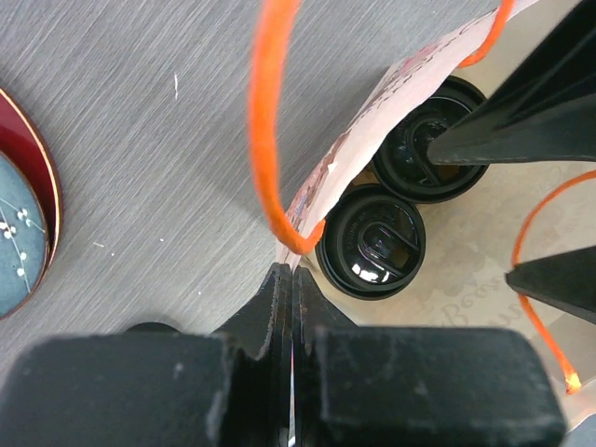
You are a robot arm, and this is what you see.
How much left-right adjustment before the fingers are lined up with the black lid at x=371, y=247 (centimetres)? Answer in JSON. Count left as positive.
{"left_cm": -5.6}
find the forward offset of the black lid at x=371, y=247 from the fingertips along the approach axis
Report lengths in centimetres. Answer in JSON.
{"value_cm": 7.6}
